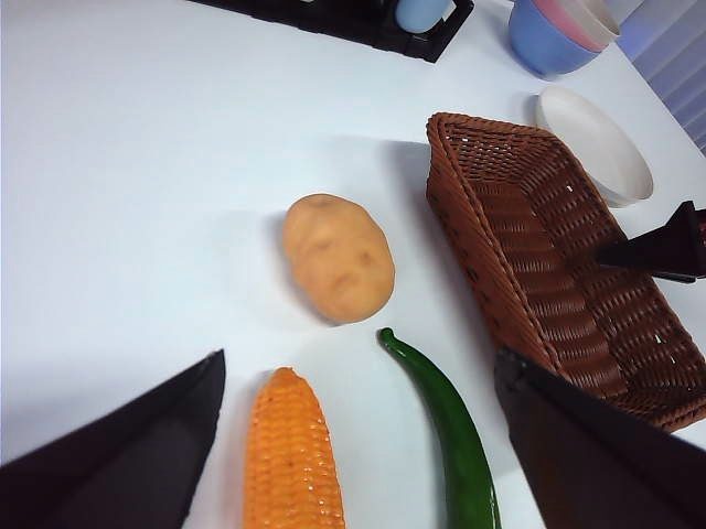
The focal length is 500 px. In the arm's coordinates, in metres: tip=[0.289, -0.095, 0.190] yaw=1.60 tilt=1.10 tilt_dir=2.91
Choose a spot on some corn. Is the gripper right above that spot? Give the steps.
Corn: at (292, 490)
Going straight down, the gripper lands at: (209, 511)
Gap right in the image ≈ 0.027 m
Gap up in the image ≈ 0.002 m
Image right, in the arm's axes = (cos(yaw), sin(yaw)) = (cos(1.60), sin(1.60)) = (-0.029, 1.000)
Image up, in the arm's axes = (-sin(yaw), cos(yaw)) = (-1.000, -0.029)
Move = gap right × image right + gap up × image up = 0.027 × (-0.029, 1.000) + 0.002 × (-1.000, -0.029) = (-0.003, 0.027) m
Target = tip + move = (0.289, -0.095) + (-0.003, 0.027) = (0.286, -0.068) m
Length of the move = √((-0.003)² + 0.027²) = 0.027 m
Lined up (within 0.02 m)? 0.027 ≥ 0.02, so no
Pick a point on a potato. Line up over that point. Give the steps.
Potato: at (337, 250)
Going straight down, the gripper lands at: (209, 511)
Gap right in the image ≈ 0.036 m
Gap up in the image ≈ 0.134 m
Image right, in the arm's axes = (cos(yaw), sin(yaw)) = (cos(1.60), sin(1.60)) = (-0.029, 1.000)
Image up, in the arm's axes = (-sin(yaw), cos(yaw)) = (-1.000, -0.029)
Move = gap right × image right + gap up × image up = 0.036 × (-0.029, 1.000) + 0.134 × (-1.000, -0.029) = (-0.135, 0.032) m
Target = tip + move = (0.289, -0.095) + (-0.135, 0.032) = (0.154, -0.063) m
Length of the move = √((-0.135)² + 0.032²) = 0.139 m
Lined up already (within 0.02 m)? 0.139 ≥ 0.02, so no
